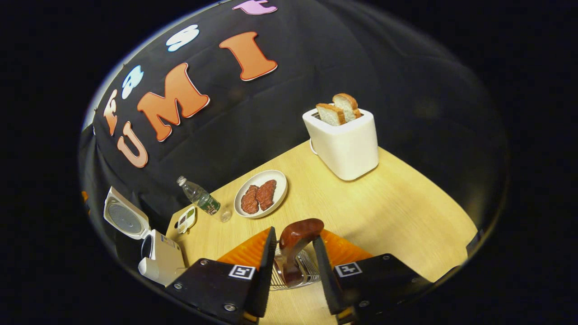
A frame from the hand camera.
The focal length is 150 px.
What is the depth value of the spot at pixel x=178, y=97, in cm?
42.4 cm
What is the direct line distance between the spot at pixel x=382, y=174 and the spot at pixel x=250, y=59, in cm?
67.3 cm
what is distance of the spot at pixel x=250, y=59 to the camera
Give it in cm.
42.8 cm
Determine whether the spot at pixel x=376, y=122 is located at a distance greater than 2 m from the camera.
No
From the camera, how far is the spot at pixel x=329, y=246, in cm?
10.0 cm
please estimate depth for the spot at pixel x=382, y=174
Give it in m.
0.320 m
